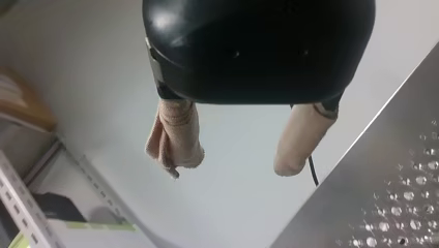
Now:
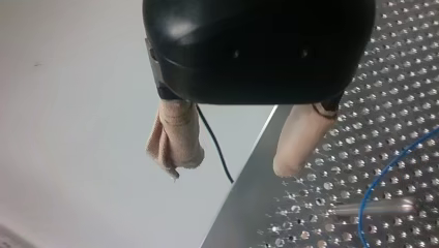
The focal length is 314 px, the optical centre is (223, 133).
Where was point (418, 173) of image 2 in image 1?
out of view
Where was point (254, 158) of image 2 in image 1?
[343, 163]
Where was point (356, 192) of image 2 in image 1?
out of view
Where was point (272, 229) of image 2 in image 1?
[352, 241]
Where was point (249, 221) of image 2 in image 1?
[326, 226]
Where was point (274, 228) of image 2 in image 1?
[354, 240]
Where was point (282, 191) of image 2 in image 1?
[369, 203]
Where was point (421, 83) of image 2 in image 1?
out of view
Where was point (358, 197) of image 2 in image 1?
out of view
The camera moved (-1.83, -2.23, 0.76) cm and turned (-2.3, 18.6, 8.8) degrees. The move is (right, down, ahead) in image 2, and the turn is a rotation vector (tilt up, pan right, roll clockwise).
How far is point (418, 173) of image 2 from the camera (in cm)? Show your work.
Match in image 1: out of view, so can't triangulate
Estimated depth ≈ 35.6 cm
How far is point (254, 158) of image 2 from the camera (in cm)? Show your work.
Match in image 1: (343, 163)
Lens distortion: small
Corrected for the turn = (343, 163) rotated by (2.3, -18.6, -8.8) degrees = (238, 139)
Parallax in y = 139 − 158 = -19 px
Pixels from centre = 139 − 133 = 6 px
Depth = (focal length × move down − pixels from centre × move ahead) ÷ parallax = (314 × (-2.23) − 6 × 0.76) ÷ (-19) = (-700.22 − 4.56) ÷ (-19) = -704.78 ÷ (-19) = 37.1 cm
